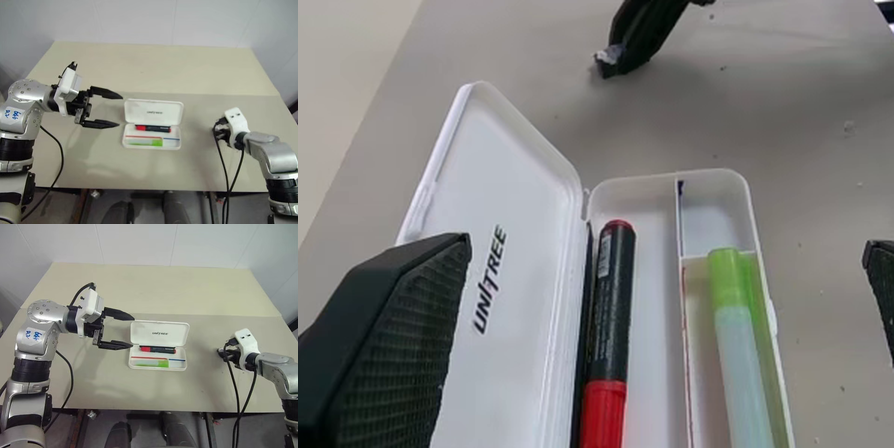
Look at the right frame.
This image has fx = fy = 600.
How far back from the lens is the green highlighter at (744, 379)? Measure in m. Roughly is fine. 0.23 meters
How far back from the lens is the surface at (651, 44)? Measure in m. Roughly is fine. 0.41 meters
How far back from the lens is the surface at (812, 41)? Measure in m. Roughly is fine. 0.41 meters
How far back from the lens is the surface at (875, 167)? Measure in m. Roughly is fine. 0.31 meters
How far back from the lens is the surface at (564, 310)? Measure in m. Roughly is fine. 0.27 meters
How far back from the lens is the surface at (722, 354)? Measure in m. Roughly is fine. 0.25 meters
